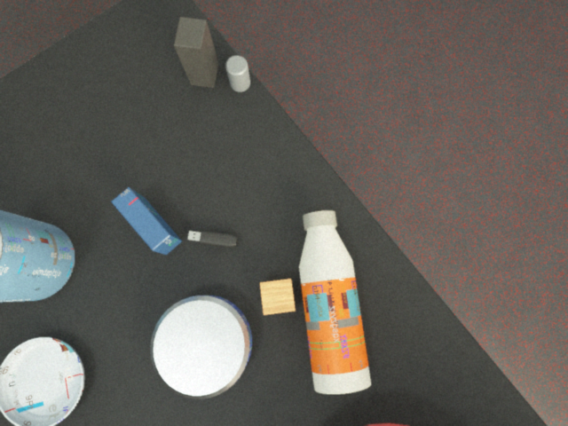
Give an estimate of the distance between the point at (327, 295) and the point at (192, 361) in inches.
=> 5.0
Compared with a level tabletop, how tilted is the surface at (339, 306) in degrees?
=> 10
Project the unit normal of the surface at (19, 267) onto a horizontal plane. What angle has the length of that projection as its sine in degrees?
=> 90
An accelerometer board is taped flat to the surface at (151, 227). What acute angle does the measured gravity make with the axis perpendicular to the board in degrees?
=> 0
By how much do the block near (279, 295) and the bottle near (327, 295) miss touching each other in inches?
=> 0.3
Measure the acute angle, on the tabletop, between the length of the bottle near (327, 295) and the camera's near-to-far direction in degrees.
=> 7
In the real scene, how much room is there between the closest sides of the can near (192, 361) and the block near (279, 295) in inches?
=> 0.7
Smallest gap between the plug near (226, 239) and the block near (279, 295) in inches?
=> 1.7
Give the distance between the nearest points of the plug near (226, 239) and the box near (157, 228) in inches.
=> 0.3
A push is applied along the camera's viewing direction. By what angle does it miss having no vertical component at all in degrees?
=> 79
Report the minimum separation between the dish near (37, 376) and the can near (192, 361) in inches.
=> 2.6
